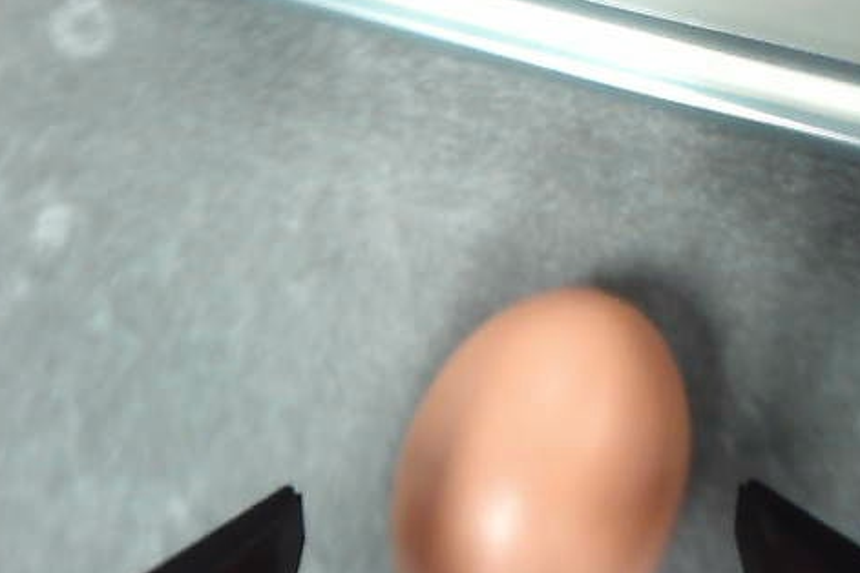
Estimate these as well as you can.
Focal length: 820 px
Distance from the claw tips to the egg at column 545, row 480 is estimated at 0.008 meters.
